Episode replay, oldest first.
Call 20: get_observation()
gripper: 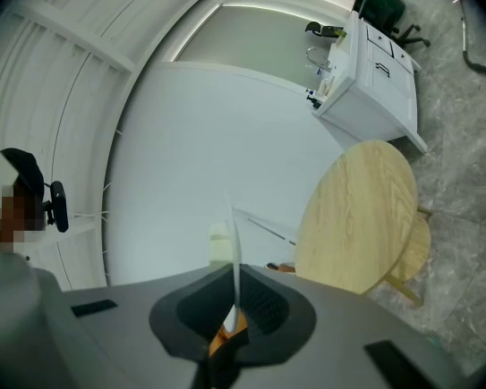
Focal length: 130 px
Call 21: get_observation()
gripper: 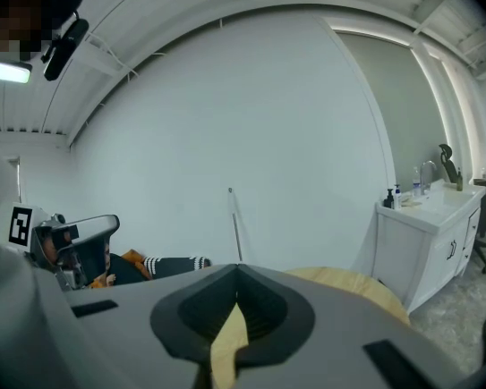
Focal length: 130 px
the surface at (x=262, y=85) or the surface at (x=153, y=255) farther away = surface at (x=153, y=255)
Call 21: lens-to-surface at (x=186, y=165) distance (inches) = 37
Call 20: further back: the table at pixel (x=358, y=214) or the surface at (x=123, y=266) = surface at (x=123, y=266)
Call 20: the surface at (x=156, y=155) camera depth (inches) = 42
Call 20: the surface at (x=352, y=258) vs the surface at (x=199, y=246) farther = surface at (x=199, y=246)
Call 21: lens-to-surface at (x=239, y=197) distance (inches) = 36
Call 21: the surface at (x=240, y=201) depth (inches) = 36
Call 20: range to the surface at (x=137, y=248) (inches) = 46
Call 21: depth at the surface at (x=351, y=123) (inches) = 28
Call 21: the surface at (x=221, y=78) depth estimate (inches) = 34
